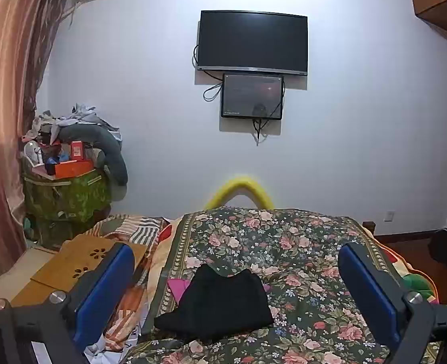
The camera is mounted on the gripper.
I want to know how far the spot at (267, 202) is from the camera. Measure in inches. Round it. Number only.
68
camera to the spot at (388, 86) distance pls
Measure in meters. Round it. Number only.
1.45
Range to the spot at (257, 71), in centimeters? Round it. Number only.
145
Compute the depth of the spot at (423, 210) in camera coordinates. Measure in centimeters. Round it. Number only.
169
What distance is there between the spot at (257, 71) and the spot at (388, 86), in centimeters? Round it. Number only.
101
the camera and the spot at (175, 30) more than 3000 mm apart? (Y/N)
N
